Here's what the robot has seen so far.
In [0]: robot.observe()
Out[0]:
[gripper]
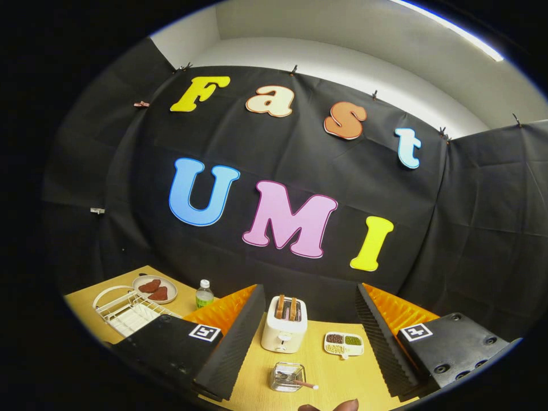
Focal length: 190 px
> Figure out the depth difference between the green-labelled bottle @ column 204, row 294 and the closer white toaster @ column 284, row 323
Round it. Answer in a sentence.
The green-labelled bottle @ column 204, row 294 sits deeper in the scene than the white toaster @ column 284, row 323, by 7cm.
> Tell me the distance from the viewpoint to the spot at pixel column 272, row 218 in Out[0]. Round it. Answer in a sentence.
The camera's distance to the spot at pixel column 272, row 218 in Out[0] comes out to 77cm.
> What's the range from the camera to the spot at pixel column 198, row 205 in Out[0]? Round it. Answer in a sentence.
The camera's distance to the spot at pixel column 198, row 205 in Out[0] comes out to 78cm.
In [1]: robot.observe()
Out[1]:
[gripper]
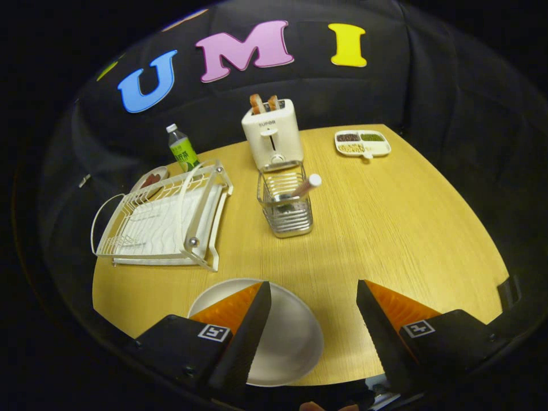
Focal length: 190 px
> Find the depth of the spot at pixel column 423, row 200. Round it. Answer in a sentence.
The camera is separated from the spot at pixel column 423, row 200 by 27cm.
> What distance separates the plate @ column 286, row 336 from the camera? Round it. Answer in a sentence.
The distance from the camera to the plate @ column 286, row 336 is 17cm.
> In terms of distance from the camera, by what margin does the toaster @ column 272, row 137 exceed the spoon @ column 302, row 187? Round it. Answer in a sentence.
The additional distance from the camera to the toaster @ column 272, row 137, beyond the spoon @ column 302, row 187, is 18cm.
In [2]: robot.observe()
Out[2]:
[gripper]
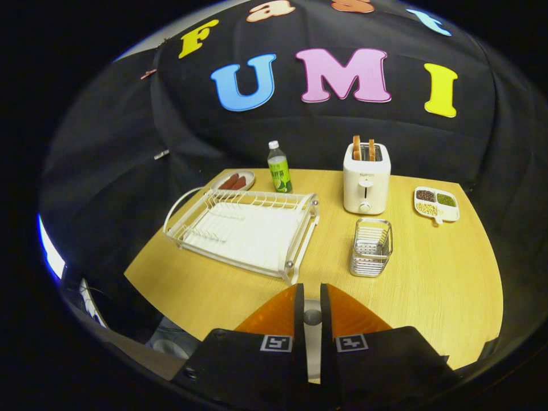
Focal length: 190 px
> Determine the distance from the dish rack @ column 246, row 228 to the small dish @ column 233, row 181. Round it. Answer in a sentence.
The distance from the dish rack @ column 246, row 228 to the small dish @ column 233, row 181 is 33cm.
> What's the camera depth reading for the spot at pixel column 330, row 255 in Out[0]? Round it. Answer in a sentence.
The distance from the camera to the spot at pixel column 330, row 255 in Out[0] is 76cm.
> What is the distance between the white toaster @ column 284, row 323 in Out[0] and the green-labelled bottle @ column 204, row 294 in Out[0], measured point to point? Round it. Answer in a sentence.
The white toaster @ column 284, row 323 in Out[0] and the green-labelled bottle @ column 204, row 294 in Out[0] are 26cm apart.
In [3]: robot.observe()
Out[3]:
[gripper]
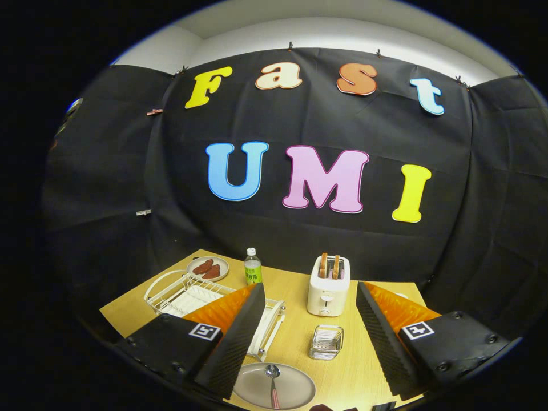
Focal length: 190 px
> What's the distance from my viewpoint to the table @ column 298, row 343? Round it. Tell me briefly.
The table @ column 298, row 343 sits 38cm from the camera.
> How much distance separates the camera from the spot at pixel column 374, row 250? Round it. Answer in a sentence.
The estimated depth of the spot at pixel column 374, row 250 from the camera is 74cm.
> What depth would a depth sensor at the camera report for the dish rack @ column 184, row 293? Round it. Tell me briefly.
The depth of the dish rack @ column 184, row 293 is 58cm.
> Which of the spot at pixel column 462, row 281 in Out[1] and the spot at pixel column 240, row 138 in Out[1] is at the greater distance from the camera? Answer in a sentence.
Of the spot at pixel column 462, row 281 in Out[1] and the spot at pixel column 240, row 138 in Out[1], the one farther from the camera is the spot at pixel column 240, row 138 in Out[1].
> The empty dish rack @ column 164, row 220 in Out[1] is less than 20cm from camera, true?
nope
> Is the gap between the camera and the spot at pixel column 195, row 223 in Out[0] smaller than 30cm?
nope
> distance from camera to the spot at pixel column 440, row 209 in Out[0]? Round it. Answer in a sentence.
Measured from the camera, the spot at pixel column 440, row 209 in Out[0] is 72cm away.
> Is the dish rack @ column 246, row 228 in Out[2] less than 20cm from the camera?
nope
